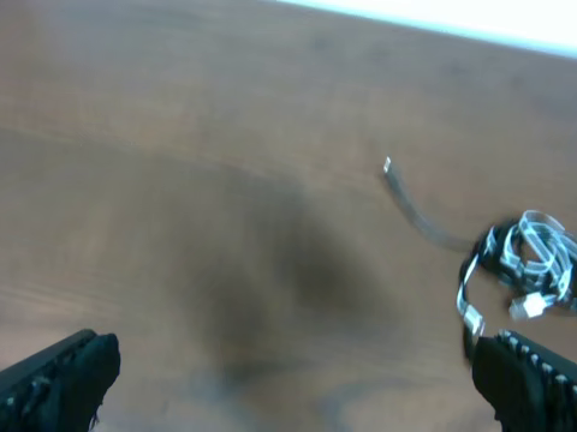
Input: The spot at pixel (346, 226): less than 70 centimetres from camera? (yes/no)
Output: Yes.
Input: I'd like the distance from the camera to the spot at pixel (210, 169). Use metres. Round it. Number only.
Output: 0.42
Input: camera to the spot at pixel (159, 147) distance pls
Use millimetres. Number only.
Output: 432
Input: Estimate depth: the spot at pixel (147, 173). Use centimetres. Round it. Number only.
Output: 41
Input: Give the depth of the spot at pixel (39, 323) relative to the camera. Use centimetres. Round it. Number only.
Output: 32
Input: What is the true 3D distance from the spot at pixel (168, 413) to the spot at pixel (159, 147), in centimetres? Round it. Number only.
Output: 27
